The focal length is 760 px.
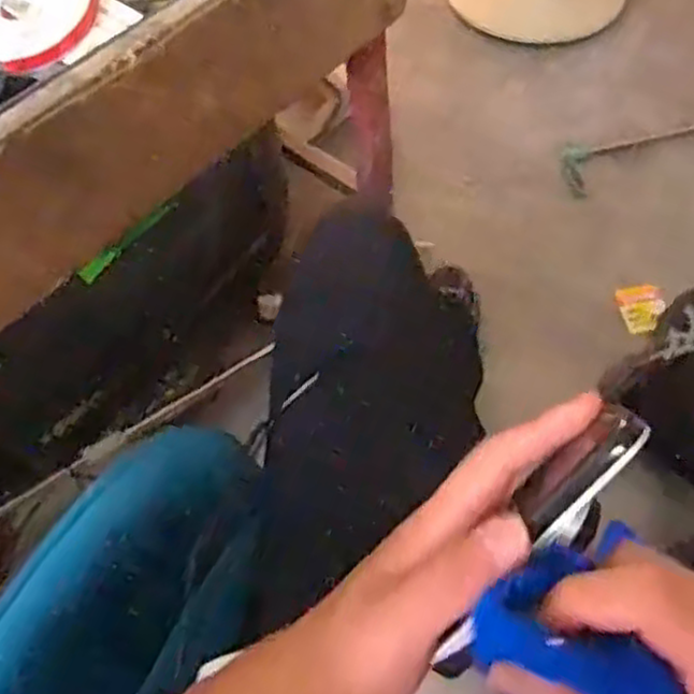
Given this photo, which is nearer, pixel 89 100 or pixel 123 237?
pixel 89 100

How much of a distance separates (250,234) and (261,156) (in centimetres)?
11.6

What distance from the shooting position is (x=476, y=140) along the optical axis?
54.77 inches

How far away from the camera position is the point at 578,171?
1276 mm

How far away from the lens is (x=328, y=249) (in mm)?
1144

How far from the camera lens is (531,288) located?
1.229 m

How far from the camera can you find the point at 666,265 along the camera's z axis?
4.597 ft

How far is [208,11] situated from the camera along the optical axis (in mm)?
422

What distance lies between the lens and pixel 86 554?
489 mm

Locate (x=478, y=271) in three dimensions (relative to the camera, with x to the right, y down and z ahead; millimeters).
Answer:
(221, -130, 1268)

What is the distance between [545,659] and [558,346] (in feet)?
3.194

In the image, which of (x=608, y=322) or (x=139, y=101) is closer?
(x=139, y=101)

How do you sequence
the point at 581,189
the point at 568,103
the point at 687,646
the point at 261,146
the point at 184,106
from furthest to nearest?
the point at 568,103 > the point at 581,189 > the point at 261,146 > the point at 184,106 > the point at 687,646

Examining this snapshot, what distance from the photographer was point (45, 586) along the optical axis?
47.7 centimetres

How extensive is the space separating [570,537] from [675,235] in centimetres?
127.7

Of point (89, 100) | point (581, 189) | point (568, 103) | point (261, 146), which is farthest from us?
point (568, 103)

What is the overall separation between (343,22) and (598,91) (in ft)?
3.348

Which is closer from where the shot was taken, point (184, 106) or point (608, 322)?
point (184, 106)

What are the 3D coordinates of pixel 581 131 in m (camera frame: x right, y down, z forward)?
(0.441, -0.405, 1.375)

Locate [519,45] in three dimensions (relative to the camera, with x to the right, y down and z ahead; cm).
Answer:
(34.9, -61.1, 146.8)

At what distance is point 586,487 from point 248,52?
33.9 centimetres

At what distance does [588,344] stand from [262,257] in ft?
1.672

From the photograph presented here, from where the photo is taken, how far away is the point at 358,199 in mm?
1121
